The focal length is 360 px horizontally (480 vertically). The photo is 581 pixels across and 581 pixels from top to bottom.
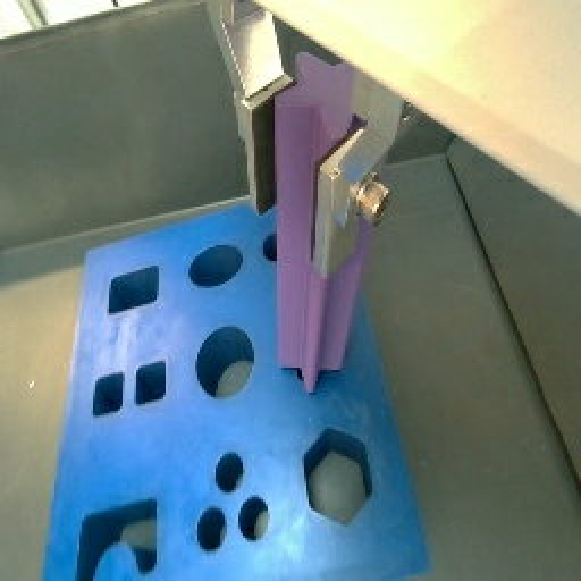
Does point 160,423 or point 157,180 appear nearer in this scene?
point 160,423

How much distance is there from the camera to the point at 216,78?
32.0 centimetres

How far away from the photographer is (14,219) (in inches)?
15.08

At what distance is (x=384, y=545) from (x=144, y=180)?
0.329 m

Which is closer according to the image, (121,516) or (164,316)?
(121,516)

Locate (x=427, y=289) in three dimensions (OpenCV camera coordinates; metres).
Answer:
(0.129, -0.001, 0.316)

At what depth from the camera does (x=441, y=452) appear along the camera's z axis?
0.855 ft

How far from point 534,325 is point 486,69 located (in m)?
0.267

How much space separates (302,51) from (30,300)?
334 millimetres

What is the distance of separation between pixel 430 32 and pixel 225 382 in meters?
0.266

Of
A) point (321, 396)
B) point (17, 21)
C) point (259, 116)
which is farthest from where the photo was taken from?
point (17, 21)

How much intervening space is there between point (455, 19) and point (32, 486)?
1.197 feet

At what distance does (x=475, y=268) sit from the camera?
0.318m

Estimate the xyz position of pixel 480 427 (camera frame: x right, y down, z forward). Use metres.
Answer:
(0.148, 0.078, 0.264)

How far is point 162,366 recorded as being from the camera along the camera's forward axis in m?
0.268

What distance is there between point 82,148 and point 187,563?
30.0cm

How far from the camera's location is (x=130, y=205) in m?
0.383

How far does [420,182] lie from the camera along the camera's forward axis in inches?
14.41

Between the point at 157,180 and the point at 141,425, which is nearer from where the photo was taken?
the point at 141,425

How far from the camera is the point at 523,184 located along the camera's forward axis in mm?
293

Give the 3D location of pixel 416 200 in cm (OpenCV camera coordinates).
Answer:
(13.4, -6.8, 35.7)

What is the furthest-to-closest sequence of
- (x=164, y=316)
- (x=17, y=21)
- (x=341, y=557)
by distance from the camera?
(x=17, y=21), (x=164, y=316), (x=341, y=557)

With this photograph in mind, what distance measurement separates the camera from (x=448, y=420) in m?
0.269
